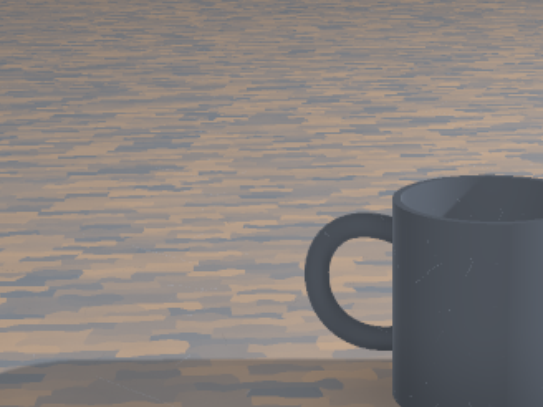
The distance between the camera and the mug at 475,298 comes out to 0.484 m.
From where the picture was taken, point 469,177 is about 0.545 m away.
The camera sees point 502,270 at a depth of 0.480 m.
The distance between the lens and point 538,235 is 0.479 m.
